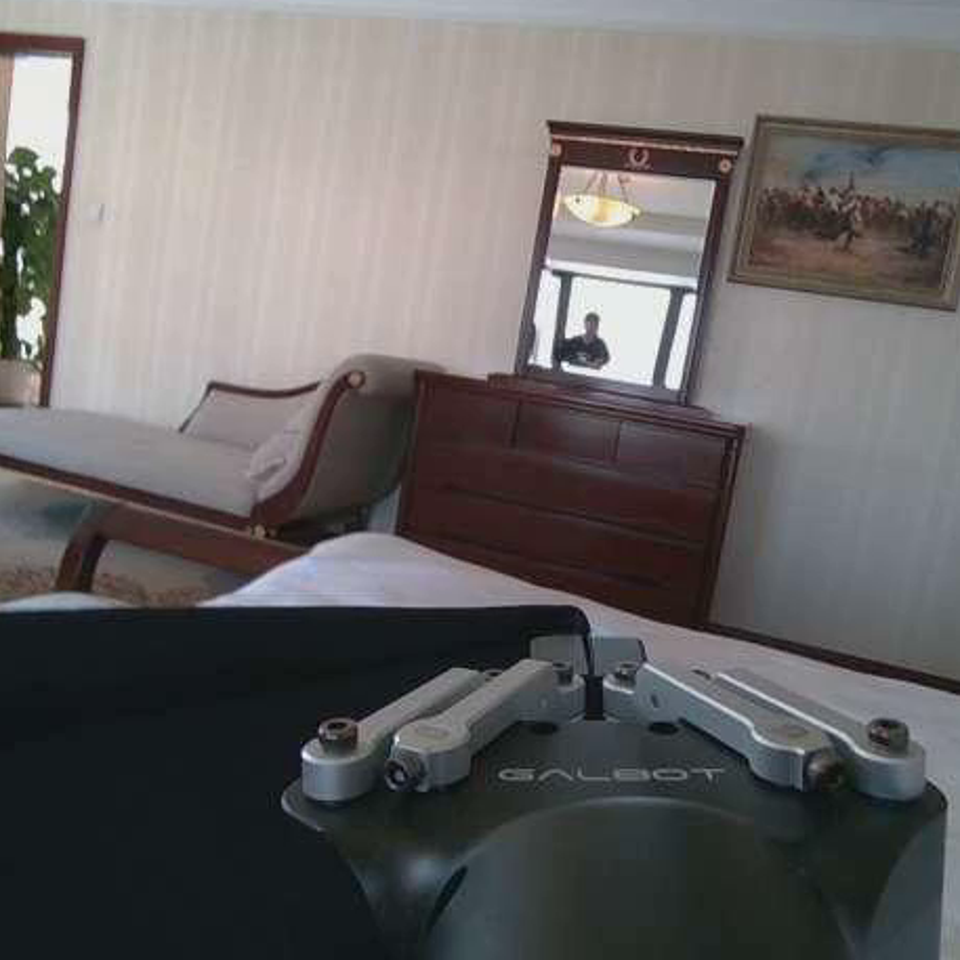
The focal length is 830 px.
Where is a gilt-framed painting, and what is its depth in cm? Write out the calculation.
Pixel: (862, 211)
Endpoints: (848, 298), (870, 125)
Size in pixels = √((870 − 848)² + (298 − 125)²) = 174 px
Physical size ≈ 61.9 cm
Depth = focal length × physical size / size in pixels = 830 × 61.9 / 174 = 295.3 cm
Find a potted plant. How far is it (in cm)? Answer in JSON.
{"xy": [26, 267], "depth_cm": 454.6}
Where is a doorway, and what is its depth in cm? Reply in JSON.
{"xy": [9, 227], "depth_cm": 456.7}
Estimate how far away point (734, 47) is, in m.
3.06
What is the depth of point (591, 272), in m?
3.22
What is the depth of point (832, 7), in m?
2.95
